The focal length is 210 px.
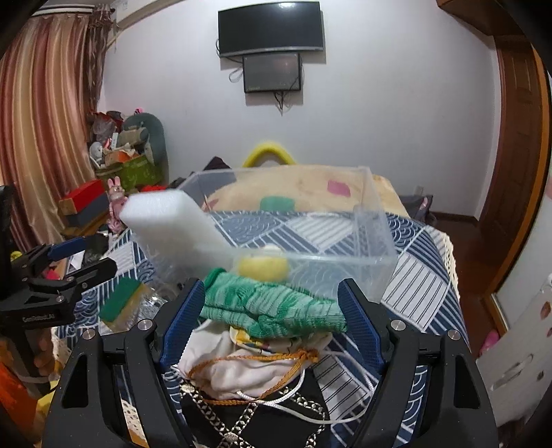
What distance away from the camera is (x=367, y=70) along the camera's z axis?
3.468 ft

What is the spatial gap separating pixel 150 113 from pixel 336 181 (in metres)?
1.87

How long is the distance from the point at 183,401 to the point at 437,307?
9.27 inches

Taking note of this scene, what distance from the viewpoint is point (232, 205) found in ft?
1.08

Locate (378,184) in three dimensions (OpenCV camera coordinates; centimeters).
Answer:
(43.9, -18.2, 77.4)

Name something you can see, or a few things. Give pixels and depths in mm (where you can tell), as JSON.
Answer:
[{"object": "yellow plush", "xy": [263, 265], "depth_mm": 164}, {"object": "green scouring sponge", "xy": [120, 302], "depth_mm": 178}, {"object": "white foam block", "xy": [171, 223], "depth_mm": 152}, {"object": "white drawstring pouch", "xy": [242, 366], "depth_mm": 109}, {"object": "green knitted cloth", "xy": [272, 306], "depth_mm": 128}, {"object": "clear plastic box", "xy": [376, 241]}]

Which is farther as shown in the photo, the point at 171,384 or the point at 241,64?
the point at 241,64

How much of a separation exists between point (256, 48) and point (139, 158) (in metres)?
1.18

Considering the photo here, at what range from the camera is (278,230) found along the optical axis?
28.4 cm

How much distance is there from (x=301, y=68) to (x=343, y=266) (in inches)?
57.66

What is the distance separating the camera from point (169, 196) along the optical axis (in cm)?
15.6

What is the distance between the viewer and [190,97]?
1353 mm

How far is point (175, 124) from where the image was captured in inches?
58.71

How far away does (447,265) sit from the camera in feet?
0.77

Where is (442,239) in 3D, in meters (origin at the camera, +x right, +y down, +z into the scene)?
(0.274, 0.016, 0.257)

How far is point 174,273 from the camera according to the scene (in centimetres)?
21.8

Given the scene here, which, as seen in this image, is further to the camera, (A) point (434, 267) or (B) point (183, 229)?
(A) point (434, 267)

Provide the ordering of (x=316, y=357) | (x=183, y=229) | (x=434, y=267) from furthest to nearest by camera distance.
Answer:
(x=434, y=267), (x=183, y=229), (x=316, y=357)
